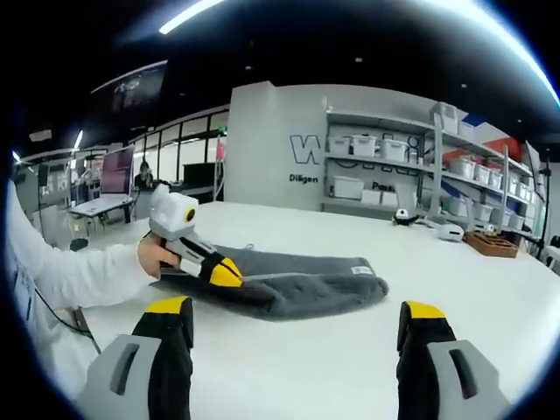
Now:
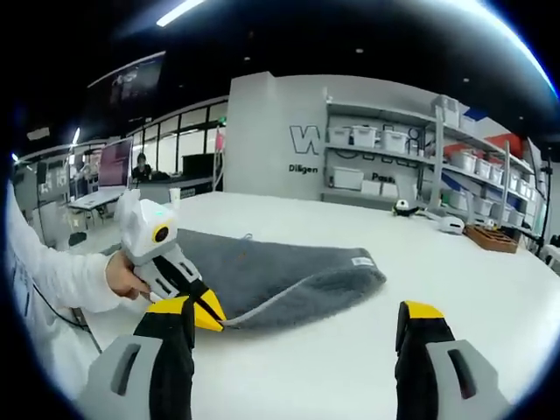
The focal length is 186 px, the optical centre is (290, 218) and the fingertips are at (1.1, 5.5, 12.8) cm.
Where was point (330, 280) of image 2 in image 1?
[330, 288]
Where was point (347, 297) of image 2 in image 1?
[347, 304]
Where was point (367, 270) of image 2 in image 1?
[365, 279]
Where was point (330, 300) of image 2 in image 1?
[330, 306]
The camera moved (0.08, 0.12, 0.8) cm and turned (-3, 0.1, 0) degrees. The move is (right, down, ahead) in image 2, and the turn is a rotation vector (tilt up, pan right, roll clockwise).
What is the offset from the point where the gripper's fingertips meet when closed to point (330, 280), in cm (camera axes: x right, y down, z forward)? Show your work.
In image 1: (330, 288)
Lens distortion: small
Corrected for the turn = (330, 288) rotated by (3, -0.1, 0) degrees = (329, 277)
Shift in y = 277 - 280 = -3 px, too small to triangulate
Depth ≈ 34.0 cm
Right of the camera ≈ 7.7 cm
Down from the camera ≈ 12.1 cm
From the fingertips = (right, down, depth) - fingertips = (7.7, 12.1, 34.0) - (1.1, 5.5, 12.8) = (6.6, 6.6, 21.2) cm
Between the fingers? no
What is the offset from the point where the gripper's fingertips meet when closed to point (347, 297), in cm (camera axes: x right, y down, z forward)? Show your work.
In image 1: (347, 304)
Lens distortion: too large to triangulate
Depth ≈ 29.6 cm
Right of the camera ≈ 10.1 cm
Down from the camera ≈ 14.1 cm
From the fingertips = (right, down, depth) - fingertips = (10.1, 14.1, 29.6) - (1.1, 5.5, 12.8) = (9.0, 8.6, 16.8) cm
Between the fingers? no
